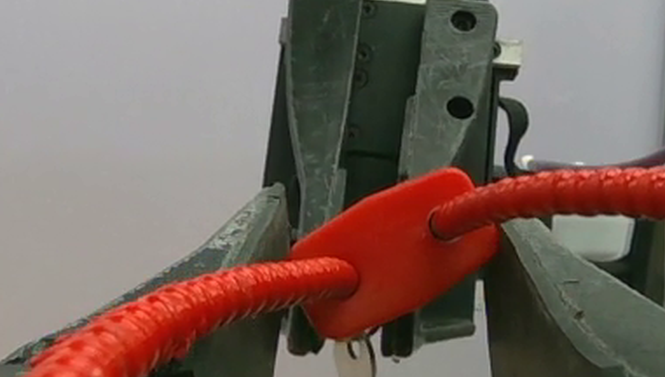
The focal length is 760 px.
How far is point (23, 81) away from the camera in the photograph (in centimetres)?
75.0

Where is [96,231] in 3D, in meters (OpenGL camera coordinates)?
(-0.232, -0.040, -0.780)

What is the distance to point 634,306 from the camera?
9.0cm

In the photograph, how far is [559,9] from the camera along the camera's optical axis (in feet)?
2.483

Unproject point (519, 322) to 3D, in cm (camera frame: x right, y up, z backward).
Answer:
(2.6, -1.8, -10.4)

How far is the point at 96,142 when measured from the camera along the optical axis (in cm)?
76.4

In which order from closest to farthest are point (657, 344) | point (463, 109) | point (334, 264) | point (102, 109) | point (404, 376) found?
point (657, 344), point (334, 264), point (463, 109), point (102, 109), point (404, 376)

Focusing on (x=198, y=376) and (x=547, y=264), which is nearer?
(x=198, y=376)

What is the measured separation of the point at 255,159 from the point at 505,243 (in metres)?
0.666

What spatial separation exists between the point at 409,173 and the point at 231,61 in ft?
1.929

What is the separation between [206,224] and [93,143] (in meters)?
0.137

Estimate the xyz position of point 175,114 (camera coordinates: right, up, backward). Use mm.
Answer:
(-154, 75, -763)

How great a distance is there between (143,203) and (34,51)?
181 mm

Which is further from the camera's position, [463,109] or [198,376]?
[463,109]

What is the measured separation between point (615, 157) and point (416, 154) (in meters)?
0.653

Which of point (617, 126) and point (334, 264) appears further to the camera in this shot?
point (617, 126)

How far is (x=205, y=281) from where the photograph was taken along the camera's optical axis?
9.8 cm

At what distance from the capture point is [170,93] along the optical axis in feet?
2.492

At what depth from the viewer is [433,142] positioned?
0.203 m

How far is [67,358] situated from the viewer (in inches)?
2.85

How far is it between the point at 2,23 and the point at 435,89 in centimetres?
64.4

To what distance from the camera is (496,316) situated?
12.1 centimetres

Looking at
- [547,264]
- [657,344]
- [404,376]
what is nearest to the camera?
[657,344]
